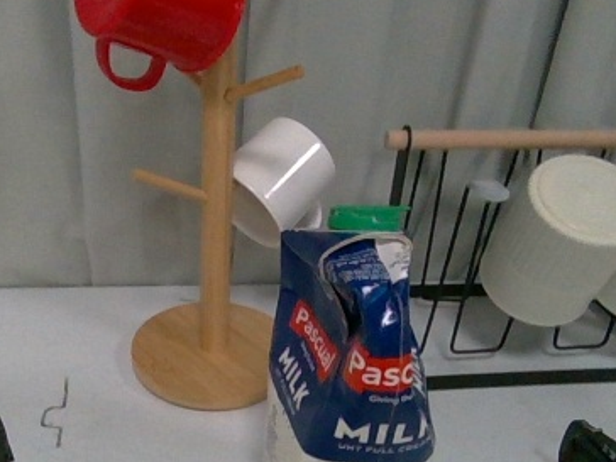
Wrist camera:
On which side, left or right, of the fingers is the milk?
[A] left
[B] right
=> B
Vertically, in the gripper's view, how far is the milk from the jaws' center line?
[A] up 5.1 inches
[B] down 5.1 inches
=> B
Depth reading at the milk?
[A] 11.2 inches
[B] 5.2 inches
[C] 23.9 inches
[D] 51.2 inches
=> A
